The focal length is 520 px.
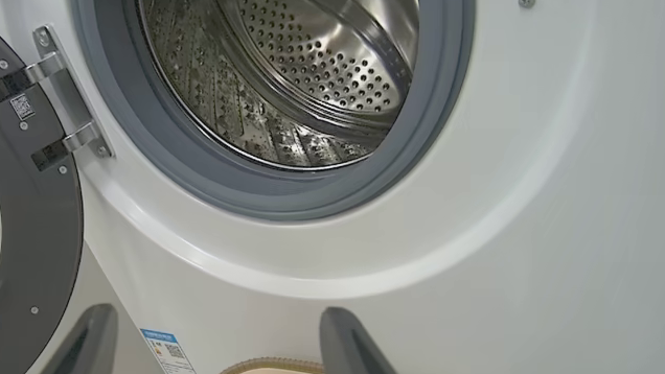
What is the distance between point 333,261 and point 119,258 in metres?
0.268

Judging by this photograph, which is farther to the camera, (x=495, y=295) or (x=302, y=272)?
(x=302, y=272)

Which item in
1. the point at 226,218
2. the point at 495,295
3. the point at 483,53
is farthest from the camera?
the point at 226,218

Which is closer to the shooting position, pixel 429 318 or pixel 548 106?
pixel 548 106

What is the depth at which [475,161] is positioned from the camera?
0.387 metres

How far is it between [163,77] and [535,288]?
37.9 centimetres

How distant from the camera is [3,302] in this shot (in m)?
0.430

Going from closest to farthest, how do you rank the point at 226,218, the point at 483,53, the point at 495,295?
1. the point at 483,53
2. the point at 495,295
3. the point at 226,218

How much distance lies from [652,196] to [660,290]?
71mm

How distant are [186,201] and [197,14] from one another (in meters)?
0.288

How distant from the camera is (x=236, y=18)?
69.8 centimetres

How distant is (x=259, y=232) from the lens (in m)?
0.497

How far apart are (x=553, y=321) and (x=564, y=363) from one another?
0.143 ft

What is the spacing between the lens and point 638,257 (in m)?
0.365

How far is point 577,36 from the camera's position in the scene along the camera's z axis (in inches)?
12.77

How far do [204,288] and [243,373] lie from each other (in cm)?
10.2

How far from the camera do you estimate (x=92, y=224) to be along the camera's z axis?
0.556m

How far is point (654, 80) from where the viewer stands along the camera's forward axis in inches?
12.17

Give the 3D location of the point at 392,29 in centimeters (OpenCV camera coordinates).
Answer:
(7.0, -19.9, 71.0)

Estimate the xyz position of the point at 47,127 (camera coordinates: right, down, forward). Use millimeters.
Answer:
(-270, -60, 449)

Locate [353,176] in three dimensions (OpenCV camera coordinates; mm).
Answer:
(15, -8, 424)

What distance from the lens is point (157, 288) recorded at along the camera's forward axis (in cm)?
58.0

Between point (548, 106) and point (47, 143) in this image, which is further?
point (47, 143)
